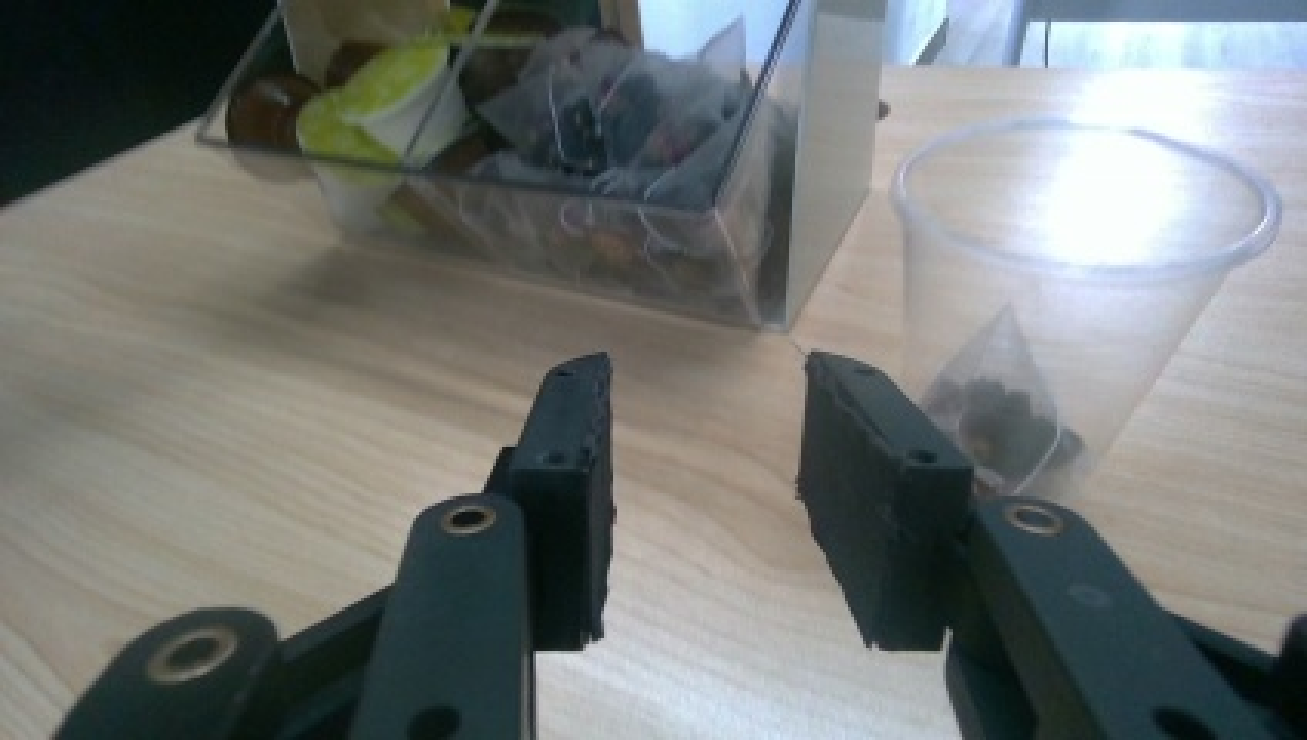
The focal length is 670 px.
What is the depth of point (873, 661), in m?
0.17
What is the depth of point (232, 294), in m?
0.35
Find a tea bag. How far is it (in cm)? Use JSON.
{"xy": [994, 405], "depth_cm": 16.0}
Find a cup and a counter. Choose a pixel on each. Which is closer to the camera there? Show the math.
Cup: pixel (1080, 291), depth ≈ 12.4 cm
Counter: pixel (232, 383), depth ≈ 28.9 cm
Comparison: 12.4 < 28.9
Closer: cup
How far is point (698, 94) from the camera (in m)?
0.25
